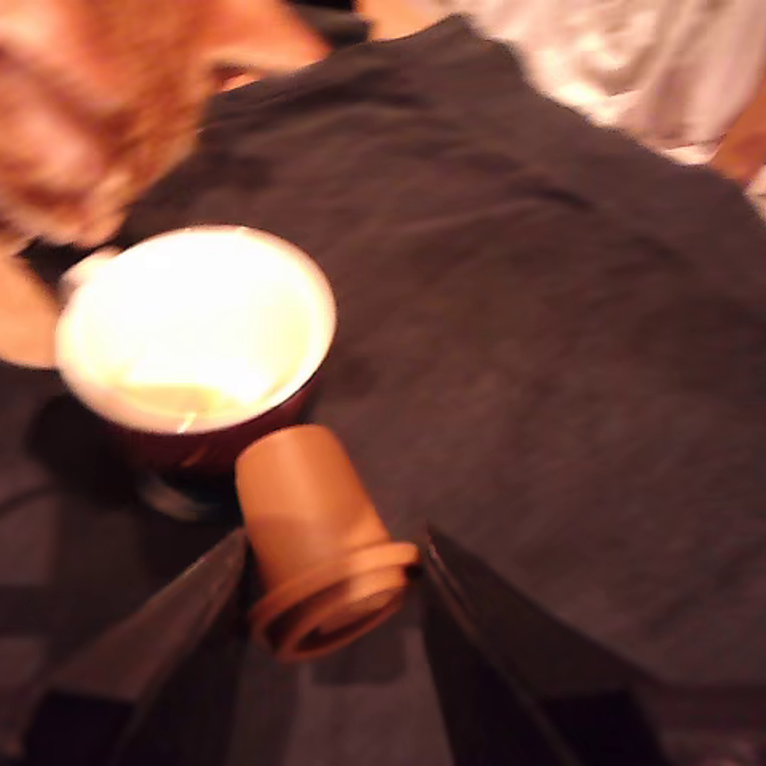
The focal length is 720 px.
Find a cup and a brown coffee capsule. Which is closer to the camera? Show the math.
Cup: pixel (197, 331), depth ≈ 27.0 cm
Brown coffee capsule: pixel (332, 565), depth ≈ 10.9 cm
Depths: 10.9 < 27.0
Answer: brown coffee capsule
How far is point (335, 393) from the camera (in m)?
0.302
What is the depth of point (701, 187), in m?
0.367
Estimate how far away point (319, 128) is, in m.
0.408
